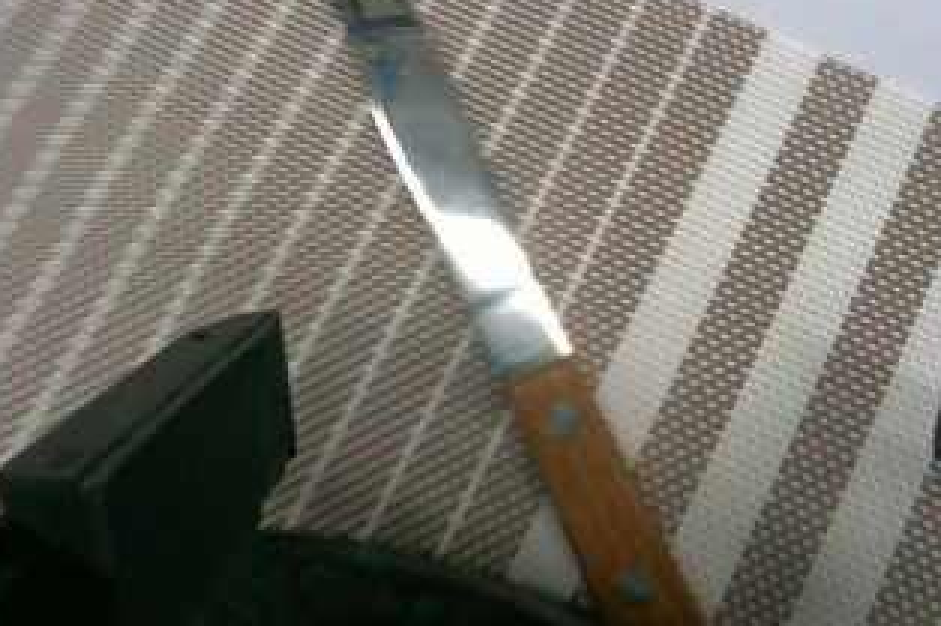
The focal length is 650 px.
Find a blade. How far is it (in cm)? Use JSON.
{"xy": [412, 100], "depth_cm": 12.4}
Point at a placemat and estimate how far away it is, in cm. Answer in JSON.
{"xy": [774, 214], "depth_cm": 11.8}
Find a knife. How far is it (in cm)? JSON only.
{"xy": [645, 603], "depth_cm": 10.5}
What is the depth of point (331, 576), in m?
0.089
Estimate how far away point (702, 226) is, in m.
0.118
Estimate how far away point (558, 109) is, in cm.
12.3
